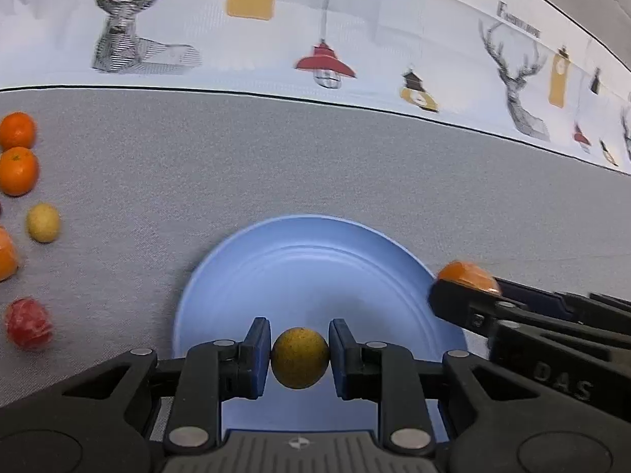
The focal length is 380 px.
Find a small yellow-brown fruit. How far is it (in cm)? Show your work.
Position in the image: (300, 359)
Edges: (300, 327), (300, 389)
Apparent size = 389 − 327 = 62 px
Real size ≈ 2.3 cm
Distance from the camera = focal length × real size / apparent size = 380 × 2.3 / 62 = 14.1 cm
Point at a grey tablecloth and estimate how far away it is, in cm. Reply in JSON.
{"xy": [262, 161], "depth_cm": 32.6}
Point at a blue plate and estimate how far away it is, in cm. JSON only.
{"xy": [313, 262], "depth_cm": 27.1}
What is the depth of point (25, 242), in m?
0.215
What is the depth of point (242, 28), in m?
0.400
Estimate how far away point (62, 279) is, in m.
0.212
